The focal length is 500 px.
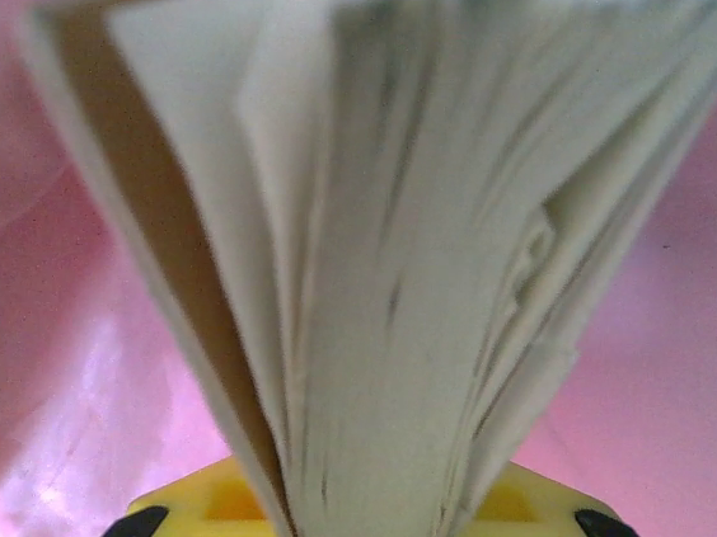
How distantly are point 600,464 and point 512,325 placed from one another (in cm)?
18.5

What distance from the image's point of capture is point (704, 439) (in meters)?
0.178

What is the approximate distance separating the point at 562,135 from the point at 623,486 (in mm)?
200

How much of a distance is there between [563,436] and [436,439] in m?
0.180

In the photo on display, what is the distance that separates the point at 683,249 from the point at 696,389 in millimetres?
51

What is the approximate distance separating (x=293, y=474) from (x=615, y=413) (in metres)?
0.184

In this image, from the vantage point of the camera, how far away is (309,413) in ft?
0.180

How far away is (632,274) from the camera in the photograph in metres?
0.189

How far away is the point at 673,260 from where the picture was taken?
179mm

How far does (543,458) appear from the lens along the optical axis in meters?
0.205

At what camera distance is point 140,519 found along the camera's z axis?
0.061 m

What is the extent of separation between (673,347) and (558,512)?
151mm

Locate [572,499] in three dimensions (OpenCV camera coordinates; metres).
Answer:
(0.029, 0.031, 0.065)

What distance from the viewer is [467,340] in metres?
0.055

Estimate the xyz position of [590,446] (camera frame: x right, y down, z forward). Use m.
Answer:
(0.097, 0.074, 0.205)

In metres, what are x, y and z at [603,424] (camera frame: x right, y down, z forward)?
(0.100, 0.064, 0.201)

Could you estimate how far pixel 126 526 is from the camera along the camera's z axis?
0.060 metres

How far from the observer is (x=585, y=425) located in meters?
0.205
